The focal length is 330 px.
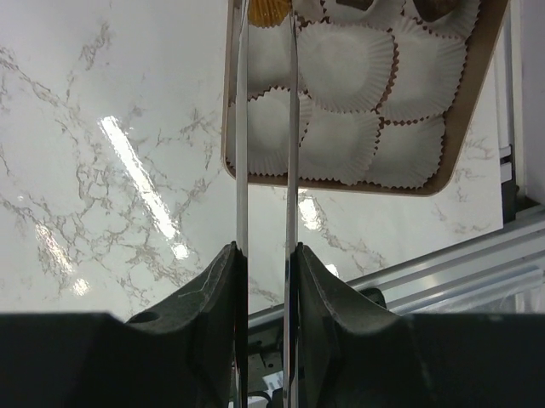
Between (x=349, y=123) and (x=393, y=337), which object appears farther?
(x=349, y=123)

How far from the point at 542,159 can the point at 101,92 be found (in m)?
0.435

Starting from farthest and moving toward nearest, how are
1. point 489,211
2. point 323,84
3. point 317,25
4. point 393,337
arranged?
1. point 489,211
2. point 323,84
3. point 317,25
4. point 393,337

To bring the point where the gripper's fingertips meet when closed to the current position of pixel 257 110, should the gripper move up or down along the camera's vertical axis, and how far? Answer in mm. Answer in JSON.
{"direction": "up", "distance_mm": 100}

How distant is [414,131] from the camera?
11.21 inches

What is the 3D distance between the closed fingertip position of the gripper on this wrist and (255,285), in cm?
22.1

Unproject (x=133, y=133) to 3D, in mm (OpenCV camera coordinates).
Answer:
(-119, -61, 285)

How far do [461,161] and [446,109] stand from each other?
76 millimetres

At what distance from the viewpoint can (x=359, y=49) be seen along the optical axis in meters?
0.256

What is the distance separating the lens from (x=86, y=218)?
31.2cm

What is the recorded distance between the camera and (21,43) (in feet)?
0.825

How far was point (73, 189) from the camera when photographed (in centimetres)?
30.0

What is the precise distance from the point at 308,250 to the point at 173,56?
0.210 meters

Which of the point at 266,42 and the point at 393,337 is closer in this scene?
the point at 393,337

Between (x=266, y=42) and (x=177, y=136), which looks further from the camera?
(x=177, y=136)

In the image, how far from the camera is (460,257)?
1.211 feet

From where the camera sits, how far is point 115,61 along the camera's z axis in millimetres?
262

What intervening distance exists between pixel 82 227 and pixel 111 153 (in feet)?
0.268

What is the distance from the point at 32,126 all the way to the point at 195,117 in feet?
0.443

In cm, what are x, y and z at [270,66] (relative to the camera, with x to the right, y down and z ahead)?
(-0.1, -11.0, 26.4)

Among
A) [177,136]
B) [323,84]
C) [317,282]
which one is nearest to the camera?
[317,282]

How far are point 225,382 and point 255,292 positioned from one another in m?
0.274

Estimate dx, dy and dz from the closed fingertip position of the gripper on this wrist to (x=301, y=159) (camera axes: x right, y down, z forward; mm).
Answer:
(29, -61, 147)

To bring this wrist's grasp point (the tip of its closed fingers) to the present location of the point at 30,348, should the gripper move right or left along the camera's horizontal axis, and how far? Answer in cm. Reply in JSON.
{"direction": "left", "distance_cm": 2.2}

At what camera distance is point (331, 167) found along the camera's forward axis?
0.292 metres

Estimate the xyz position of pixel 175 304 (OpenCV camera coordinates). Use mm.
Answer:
(-24, 25, 82)

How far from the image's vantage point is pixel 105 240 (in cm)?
32.2
